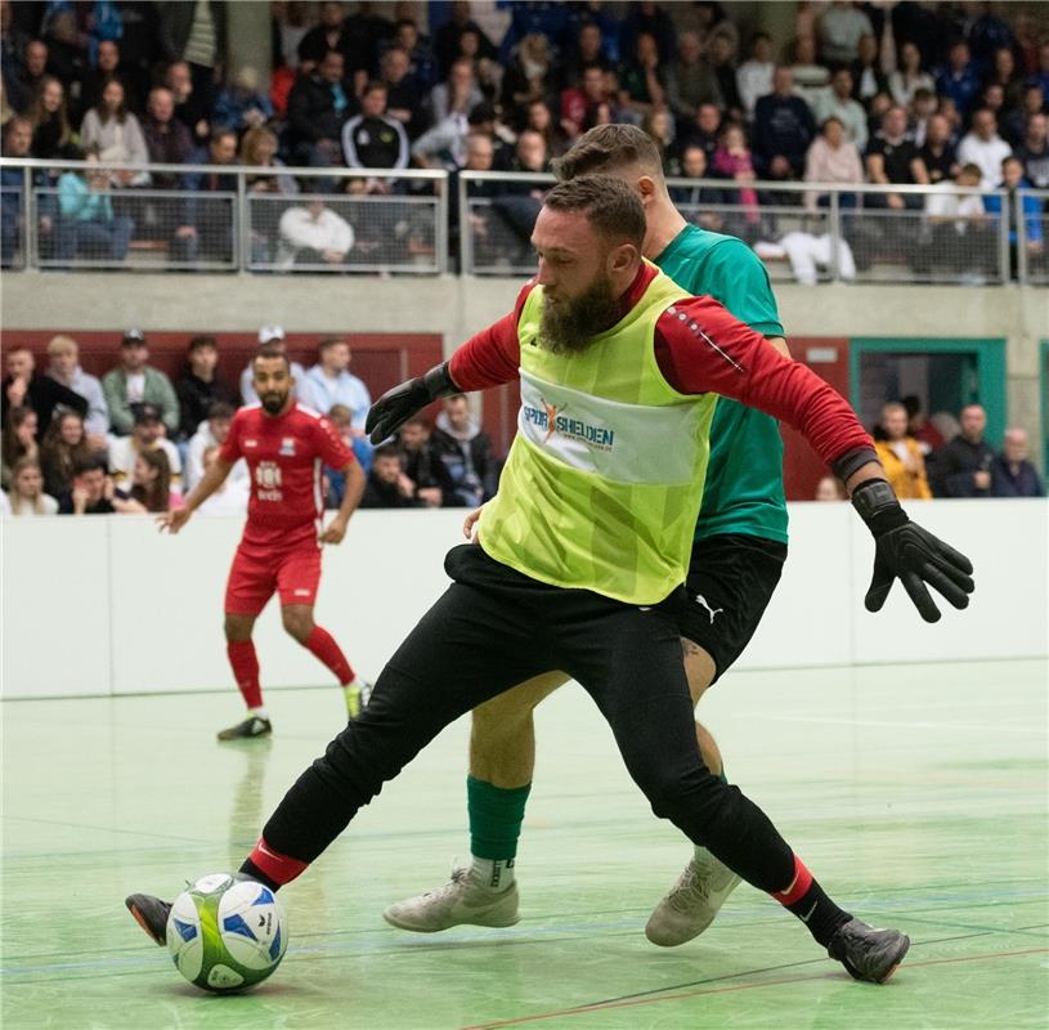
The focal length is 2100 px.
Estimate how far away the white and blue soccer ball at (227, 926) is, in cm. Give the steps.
Edge pixels: (165, 933), (287, 933)
True size ≈ 29.9 cm
Size in pixels = 287 - 165 = 122 px
Distance from the camera = focal length * true size / size in pixels = 2100 * 29.9 / 122 = 514.7 cm
